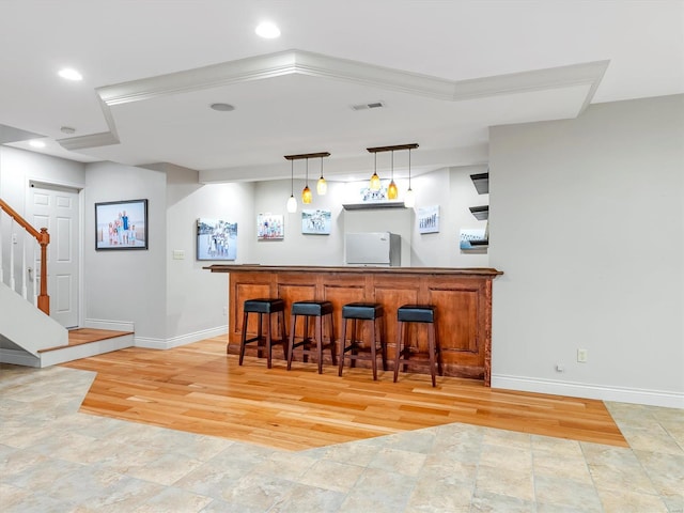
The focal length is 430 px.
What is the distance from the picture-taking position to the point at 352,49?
2.77 metres

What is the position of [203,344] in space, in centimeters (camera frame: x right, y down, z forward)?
(-192, 122, 591)

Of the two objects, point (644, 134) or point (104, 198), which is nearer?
point (644, 134)

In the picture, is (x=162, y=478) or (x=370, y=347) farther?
(x=370, y=347)

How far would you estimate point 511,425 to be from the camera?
10.0 feet

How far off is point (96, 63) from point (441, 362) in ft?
12.6

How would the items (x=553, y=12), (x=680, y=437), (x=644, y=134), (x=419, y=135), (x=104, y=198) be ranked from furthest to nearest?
(x=104, y=198) > (x=419, y=135) > (x=644, y=134) > (x=680, y=437) > (x=553, y=12)

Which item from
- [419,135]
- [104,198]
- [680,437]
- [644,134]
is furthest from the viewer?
[104,198]

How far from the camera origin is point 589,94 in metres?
3.28

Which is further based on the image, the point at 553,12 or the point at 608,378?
the point at 608,378

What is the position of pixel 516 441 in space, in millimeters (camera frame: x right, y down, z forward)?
(1138, 1208, 2781)

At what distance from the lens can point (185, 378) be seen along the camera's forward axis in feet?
13.8

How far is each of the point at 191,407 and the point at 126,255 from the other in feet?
10.8

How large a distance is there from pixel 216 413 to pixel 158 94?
2501 millimetres

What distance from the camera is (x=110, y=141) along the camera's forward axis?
15.4ft

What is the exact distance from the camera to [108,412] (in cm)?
332

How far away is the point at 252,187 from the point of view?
7.52 metres

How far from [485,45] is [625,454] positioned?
2.68m

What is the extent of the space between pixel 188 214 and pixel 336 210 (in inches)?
96.8

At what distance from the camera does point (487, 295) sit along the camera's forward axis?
3996mm

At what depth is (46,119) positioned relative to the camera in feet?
13.6

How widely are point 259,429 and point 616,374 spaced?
2974 millimetres

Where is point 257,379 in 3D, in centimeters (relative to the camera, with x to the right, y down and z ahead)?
(-83, 121, 418)
